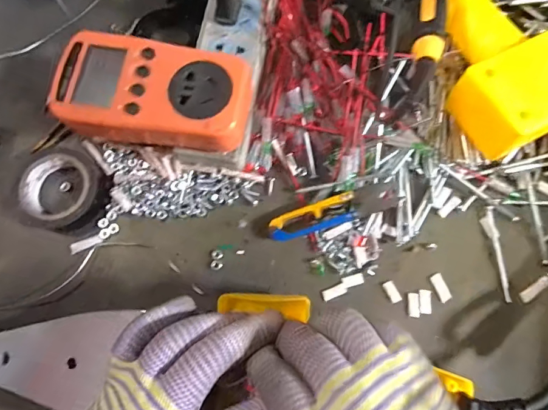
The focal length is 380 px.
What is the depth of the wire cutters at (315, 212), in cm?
29.0
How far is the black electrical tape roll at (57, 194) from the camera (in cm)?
29.5
